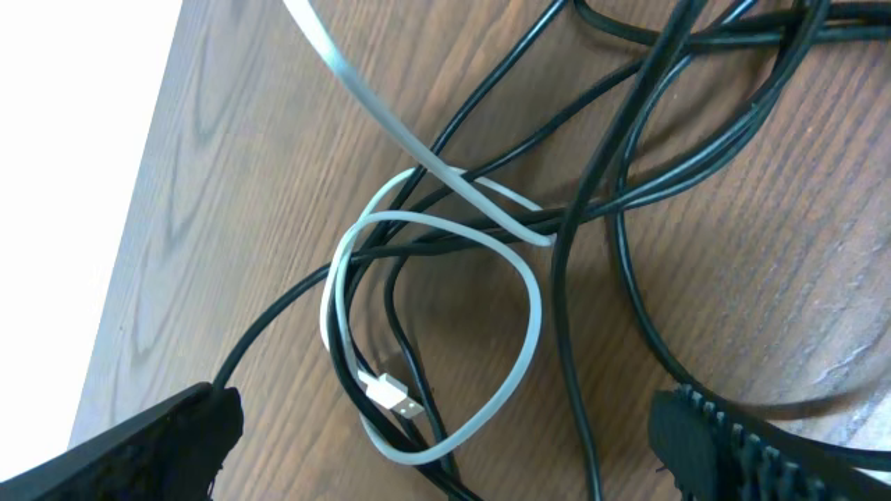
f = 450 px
how far from the small white plug are the gripper tips right now
A: 6 cm
B: 11 cm
-> B
Left or right: where is the small whitish scuff relative to the jaws?
A: right
B: left
-> A
remaining gripper advance to the small whitish scuff?
A: 5 cm
B: 3 cm
-> B
